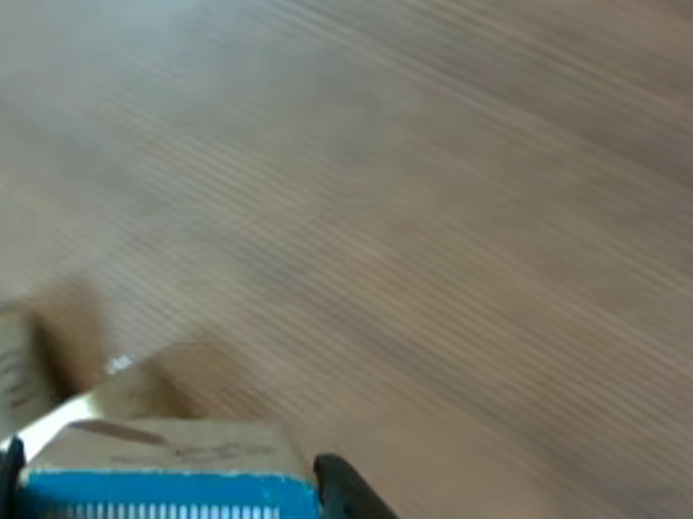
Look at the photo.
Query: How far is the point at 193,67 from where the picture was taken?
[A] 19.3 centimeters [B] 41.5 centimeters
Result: [A]
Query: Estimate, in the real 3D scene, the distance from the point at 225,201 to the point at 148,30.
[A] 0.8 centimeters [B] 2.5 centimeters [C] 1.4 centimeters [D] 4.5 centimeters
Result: [D]
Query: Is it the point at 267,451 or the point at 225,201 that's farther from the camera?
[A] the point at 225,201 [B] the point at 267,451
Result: [A]
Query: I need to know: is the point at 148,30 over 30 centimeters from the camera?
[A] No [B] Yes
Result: [A]
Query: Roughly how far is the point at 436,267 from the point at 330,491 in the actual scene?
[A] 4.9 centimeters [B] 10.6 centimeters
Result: [B]
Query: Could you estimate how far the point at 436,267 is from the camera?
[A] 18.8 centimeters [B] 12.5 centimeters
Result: [A]
